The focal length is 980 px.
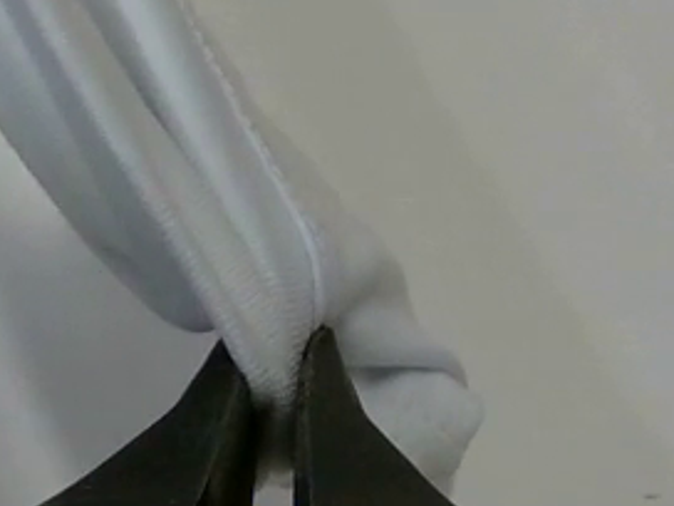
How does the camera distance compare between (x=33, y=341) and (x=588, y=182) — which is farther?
(x=588, y=182)

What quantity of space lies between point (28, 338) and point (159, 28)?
0.364 meters

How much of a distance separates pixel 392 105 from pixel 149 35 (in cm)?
39.8

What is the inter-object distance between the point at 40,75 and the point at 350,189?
38.0cm

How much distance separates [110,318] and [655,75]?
1.085ft

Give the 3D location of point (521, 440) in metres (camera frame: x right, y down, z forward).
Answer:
(0.092, 0.093, 0.490)

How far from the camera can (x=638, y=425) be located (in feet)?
1.639

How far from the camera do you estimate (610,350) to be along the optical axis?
50.8 centimetres

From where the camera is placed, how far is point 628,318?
0.514 m

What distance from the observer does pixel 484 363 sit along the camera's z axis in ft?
1.631

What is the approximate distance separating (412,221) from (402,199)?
13 millimetres

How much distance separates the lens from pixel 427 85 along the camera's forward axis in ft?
1.750

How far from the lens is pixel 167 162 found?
13.6 centimetres

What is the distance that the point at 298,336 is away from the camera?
134 mm

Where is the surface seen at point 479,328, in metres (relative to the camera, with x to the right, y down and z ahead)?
(0.073, 0.038, 0.502)

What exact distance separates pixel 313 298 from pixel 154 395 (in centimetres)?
35.0

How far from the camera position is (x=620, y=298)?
51.6cm

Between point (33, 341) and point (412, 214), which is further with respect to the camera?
point (412, 214)

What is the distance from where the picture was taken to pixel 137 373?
47.5cm

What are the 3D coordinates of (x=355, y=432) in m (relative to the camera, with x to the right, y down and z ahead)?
(0.002, 0.018, 0.101)
